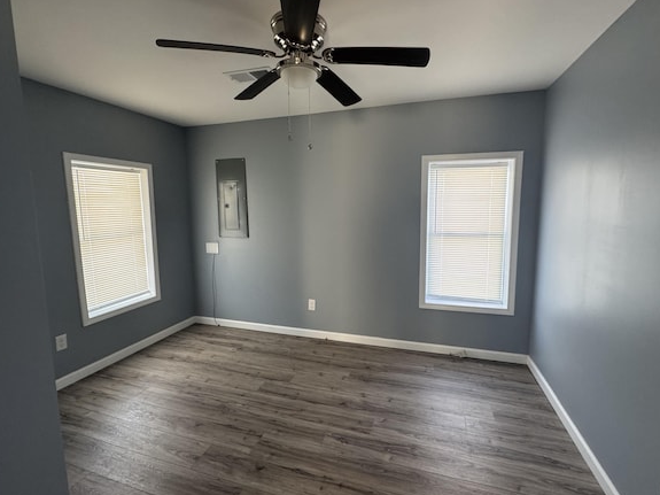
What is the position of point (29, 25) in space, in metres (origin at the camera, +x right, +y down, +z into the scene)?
(-1.67, -1.23, 1.66)

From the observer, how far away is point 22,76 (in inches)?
90.6

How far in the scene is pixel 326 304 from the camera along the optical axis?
11.5 feet

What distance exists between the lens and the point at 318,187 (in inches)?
133

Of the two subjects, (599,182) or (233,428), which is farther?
(233,428)

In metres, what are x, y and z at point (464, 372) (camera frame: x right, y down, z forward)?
(1.26, 1.17, 2.80)

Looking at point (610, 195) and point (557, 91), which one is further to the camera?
point (557, 91)

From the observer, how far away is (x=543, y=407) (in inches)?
91.2

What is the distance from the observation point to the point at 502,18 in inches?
63.7

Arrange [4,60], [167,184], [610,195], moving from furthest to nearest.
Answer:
[167,184] → [610,195] → [4,60]

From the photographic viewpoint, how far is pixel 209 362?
3087 mm

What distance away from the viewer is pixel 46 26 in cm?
168

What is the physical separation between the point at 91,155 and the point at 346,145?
8.05ft

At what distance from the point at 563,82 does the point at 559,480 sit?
2.70 meters

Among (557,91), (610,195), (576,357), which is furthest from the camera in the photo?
(557,91)

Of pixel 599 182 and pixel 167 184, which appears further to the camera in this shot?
pixel 167 184

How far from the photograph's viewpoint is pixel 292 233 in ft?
11.6

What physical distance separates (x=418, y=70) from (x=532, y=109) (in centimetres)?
123

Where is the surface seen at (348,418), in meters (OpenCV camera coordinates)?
(0.14, 1.27, 2.23)

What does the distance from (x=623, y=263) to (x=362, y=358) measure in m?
2.23

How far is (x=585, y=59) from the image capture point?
193cm

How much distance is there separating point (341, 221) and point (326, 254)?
16.7 inches

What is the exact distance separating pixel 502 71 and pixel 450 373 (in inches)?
102
